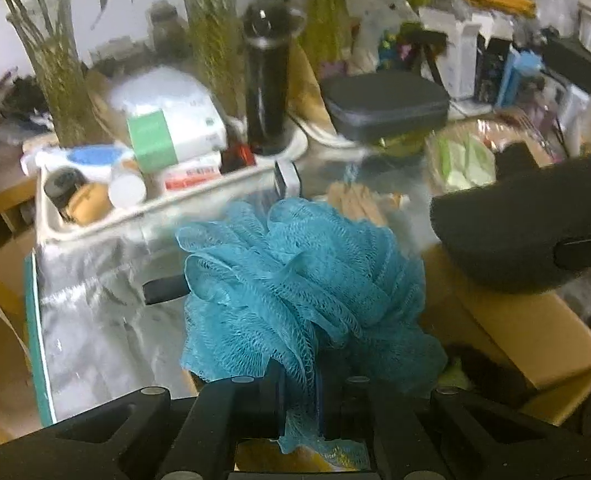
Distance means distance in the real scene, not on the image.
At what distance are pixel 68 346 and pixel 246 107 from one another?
419 millimetres

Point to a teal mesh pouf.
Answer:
(299, 289)

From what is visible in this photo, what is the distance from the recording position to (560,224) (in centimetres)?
19.1

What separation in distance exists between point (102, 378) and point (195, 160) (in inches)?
13.10

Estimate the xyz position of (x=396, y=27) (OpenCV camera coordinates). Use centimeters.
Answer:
(20.0, -43.0, 73.0)

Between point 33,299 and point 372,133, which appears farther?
point 372,133

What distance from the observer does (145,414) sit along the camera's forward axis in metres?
0.078

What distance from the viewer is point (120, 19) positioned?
93.2cm

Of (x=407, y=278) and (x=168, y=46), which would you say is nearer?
(x=407, y=278)

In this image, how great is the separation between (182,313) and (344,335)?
1.182 feet

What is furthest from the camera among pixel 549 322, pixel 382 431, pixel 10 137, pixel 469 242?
pixel 10 137

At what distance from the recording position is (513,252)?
0.210 meters

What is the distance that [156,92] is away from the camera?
2.056 feet

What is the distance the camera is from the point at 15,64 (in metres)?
0.870

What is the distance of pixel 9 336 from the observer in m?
0.918

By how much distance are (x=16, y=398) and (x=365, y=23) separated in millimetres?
1226

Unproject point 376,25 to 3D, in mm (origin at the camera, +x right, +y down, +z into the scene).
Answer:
(164, -445, 752)

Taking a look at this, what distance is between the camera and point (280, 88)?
57.2cm
